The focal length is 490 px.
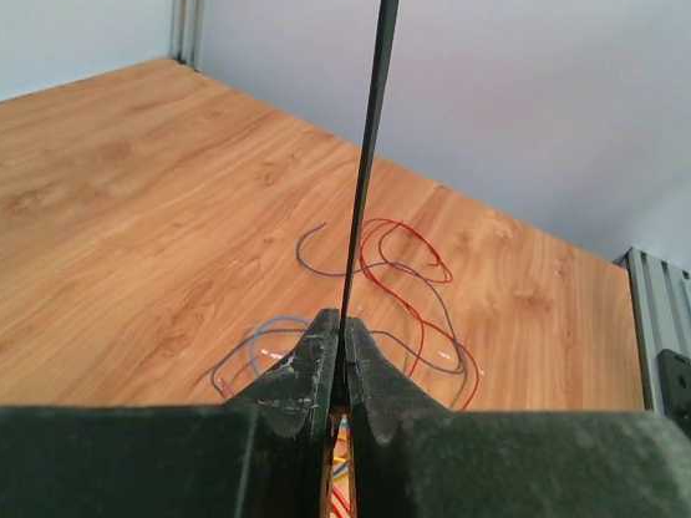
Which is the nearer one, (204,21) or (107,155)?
(107,155)

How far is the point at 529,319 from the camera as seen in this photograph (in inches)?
18.90

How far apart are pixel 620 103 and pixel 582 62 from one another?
0.07 meters

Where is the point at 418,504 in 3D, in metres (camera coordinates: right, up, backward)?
(0.005, -0.017, -0.033)

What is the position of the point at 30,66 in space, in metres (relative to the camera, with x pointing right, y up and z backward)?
(-0.363, 0.221, -0.552)

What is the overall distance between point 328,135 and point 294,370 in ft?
1.98

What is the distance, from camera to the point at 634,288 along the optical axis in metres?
0.60

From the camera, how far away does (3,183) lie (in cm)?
41.9

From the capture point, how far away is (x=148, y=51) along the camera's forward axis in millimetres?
720

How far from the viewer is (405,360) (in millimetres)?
394

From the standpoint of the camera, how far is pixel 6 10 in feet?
1.64

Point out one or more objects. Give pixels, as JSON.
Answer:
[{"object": "zip tie", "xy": [371, 122]}]

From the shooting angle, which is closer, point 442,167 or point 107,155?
point 107,155

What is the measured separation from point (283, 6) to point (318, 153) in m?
0.24

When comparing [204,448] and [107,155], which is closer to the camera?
[204,448]

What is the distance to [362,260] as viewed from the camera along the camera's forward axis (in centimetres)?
47.3

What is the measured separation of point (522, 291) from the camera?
51.3 cm

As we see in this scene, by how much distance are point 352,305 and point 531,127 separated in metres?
0.39
